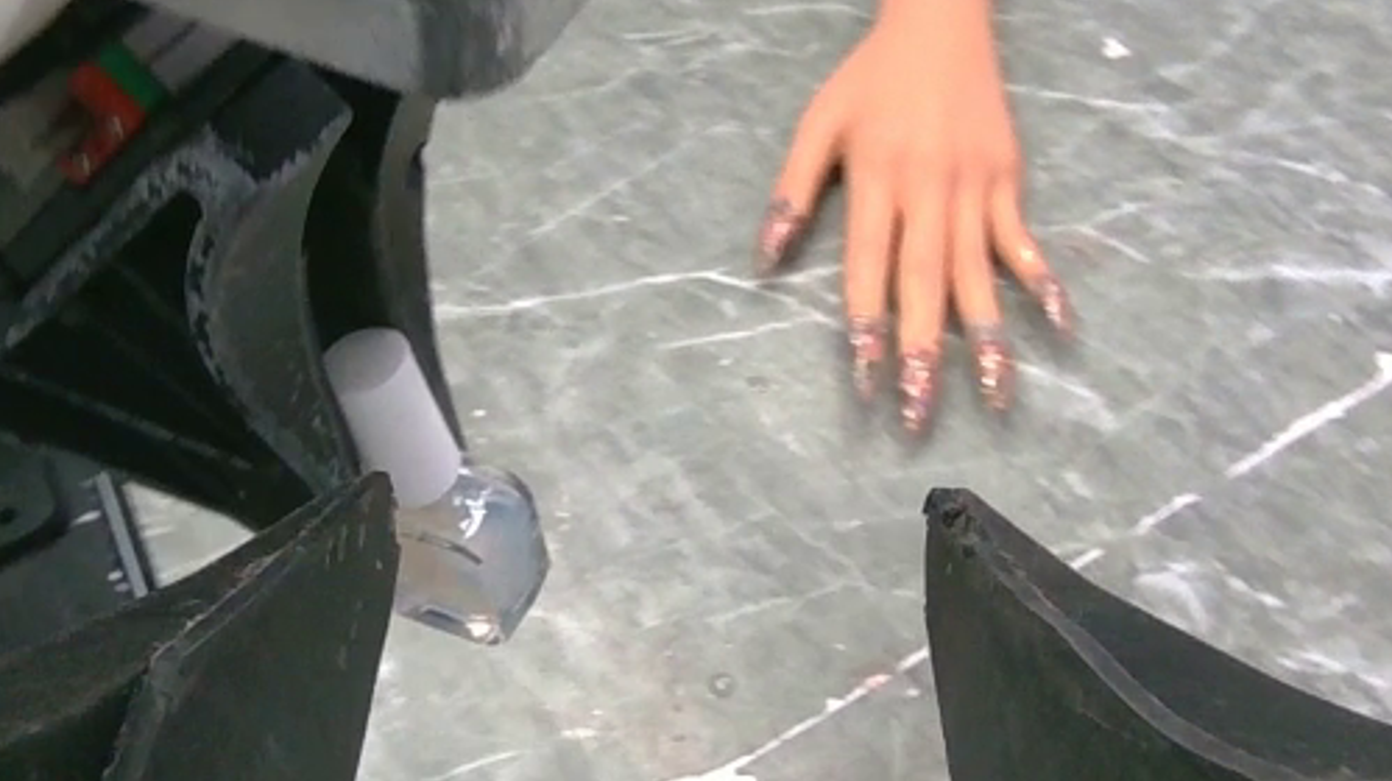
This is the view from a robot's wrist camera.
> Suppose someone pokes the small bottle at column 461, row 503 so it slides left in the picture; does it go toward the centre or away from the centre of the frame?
away from the centre
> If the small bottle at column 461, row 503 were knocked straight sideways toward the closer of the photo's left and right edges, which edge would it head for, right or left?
left
